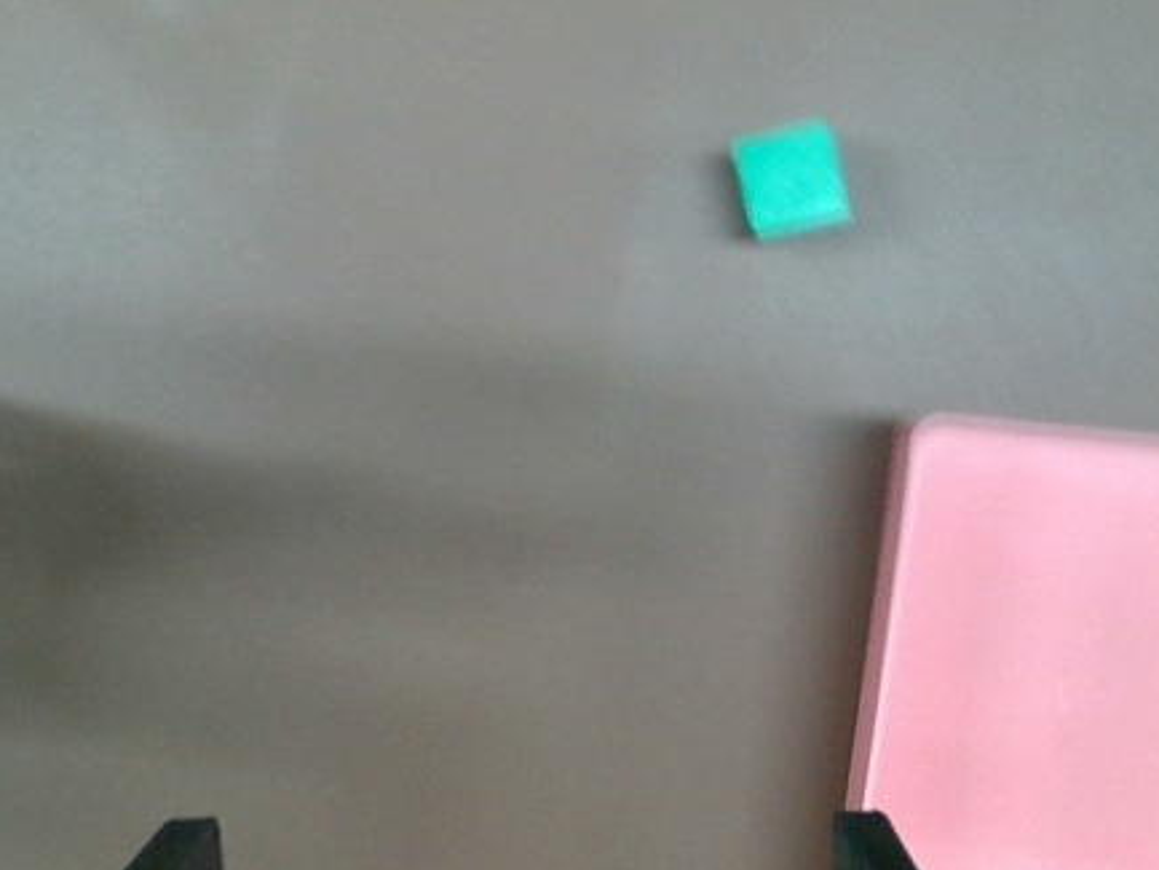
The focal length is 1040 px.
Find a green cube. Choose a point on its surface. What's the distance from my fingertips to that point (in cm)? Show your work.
Where the fingertips would meet: pixel (529, 828), depth ≈ 16.4 cm
Green cube: pixel (790, 164), depth ≈ 52.7 cm
Forward = object depth - fingertip depth = 52.7 - 16.4 = 36.3 cm
Right of the fingertips ≈ 10.9 cm
Down from the fingertips ≈ -20.6 cm
Distance = sqrt(forward^2 + right^2 + down^2) = sqrt(36.3^2 + 10.9^2 + (-20.6)^2) = 43.1 cm
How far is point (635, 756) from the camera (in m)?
0.629
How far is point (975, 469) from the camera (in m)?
0.580
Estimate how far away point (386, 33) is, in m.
0.589
